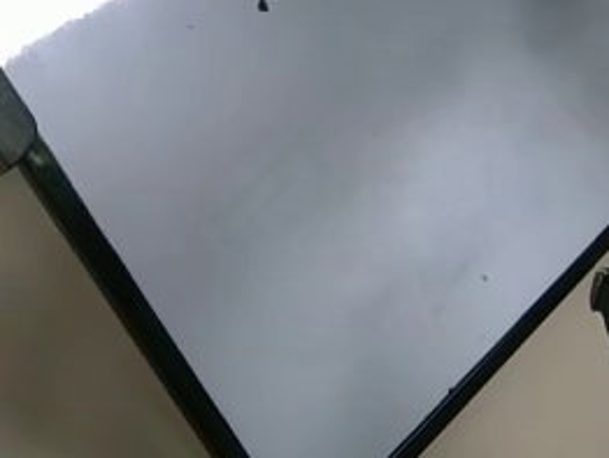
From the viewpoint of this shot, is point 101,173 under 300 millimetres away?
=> yes
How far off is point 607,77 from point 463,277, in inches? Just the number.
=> 2.5
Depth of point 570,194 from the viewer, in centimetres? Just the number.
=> 20.3
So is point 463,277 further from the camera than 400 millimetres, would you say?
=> no
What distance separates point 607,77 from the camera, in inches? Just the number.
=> 8.4
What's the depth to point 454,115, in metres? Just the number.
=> 0.188
